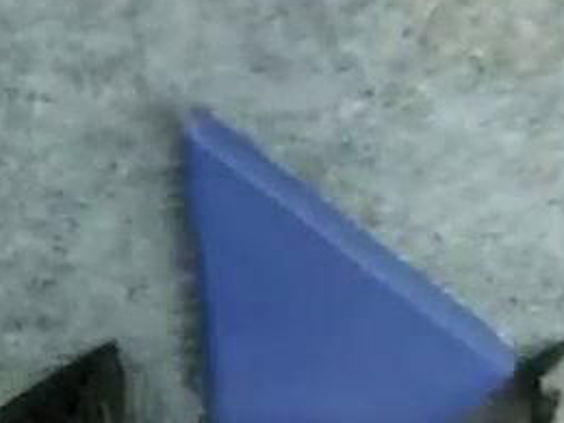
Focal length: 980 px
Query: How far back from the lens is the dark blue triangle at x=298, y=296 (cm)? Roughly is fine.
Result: approximately 11 centimetres
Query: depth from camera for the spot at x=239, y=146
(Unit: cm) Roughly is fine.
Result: approximately 10 centimetres
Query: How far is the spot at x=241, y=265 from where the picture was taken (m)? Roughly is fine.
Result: approximately 0.10 metres
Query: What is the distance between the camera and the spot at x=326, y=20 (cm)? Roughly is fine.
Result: approximately 10 centimetres
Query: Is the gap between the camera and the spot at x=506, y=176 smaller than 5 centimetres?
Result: no
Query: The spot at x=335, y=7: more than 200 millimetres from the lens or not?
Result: no
